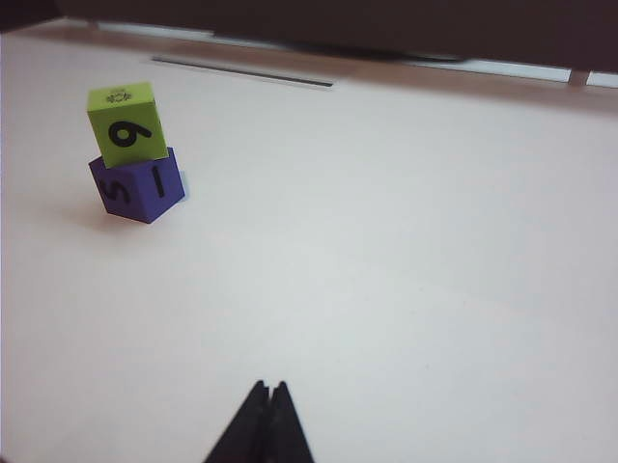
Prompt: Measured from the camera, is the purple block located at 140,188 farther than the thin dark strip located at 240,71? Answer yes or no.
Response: no

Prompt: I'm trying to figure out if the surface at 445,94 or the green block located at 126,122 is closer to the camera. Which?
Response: the green block located at 126,122

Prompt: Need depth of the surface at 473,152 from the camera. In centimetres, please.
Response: 47.0 centimetres

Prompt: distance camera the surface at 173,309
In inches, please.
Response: 11.9 inches

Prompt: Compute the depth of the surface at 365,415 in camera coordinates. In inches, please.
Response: 9.2 inches

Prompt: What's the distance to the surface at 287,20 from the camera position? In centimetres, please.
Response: 76.8 centimetres

